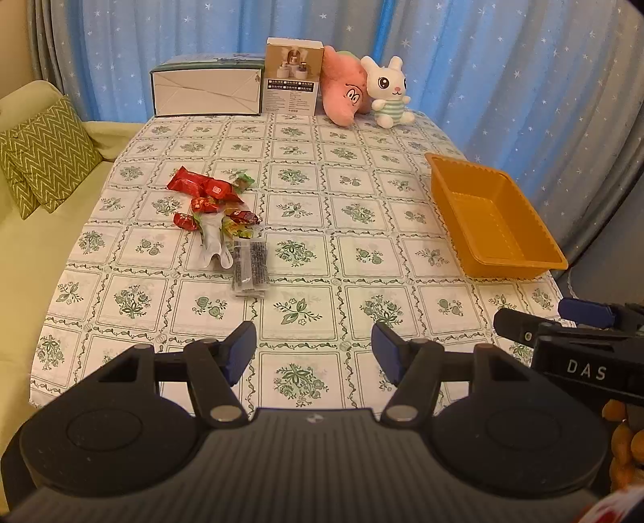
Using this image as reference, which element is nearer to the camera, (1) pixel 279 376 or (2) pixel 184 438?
(2) pixel 184 438

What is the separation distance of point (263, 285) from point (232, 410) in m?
0.284

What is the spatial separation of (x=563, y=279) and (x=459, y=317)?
124.7 cm

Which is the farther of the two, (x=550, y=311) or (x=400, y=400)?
(x=550, y=311)

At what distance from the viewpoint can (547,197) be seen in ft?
3.302

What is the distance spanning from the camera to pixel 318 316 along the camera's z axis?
34.2 cm

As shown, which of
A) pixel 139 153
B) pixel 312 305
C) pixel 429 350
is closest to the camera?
pixel 429 350

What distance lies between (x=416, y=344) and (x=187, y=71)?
2.394 feet

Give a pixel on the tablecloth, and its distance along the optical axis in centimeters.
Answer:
(306, 257), 39.9 centimeters

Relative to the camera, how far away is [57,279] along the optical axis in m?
0.660

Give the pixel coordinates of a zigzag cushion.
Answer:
(44, 157)

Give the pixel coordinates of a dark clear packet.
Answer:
(250,265)

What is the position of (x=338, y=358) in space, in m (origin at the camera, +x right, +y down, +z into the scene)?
(0.026, 0.112, 0.311)

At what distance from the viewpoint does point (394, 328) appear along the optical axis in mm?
343

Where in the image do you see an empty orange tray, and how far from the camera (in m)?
[495, 221], 0.524 m

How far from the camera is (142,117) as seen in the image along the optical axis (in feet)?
3.533

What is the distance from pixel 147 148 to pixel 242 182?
257 mm

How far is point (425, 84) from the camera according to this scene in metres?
0.820

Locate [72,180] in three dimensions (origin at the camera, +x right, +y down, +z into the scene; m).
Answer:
(-0.965, -0.293, 0.889)

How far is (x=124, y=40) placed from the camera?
0.797m

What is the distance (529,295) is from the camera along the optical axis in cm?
40.2
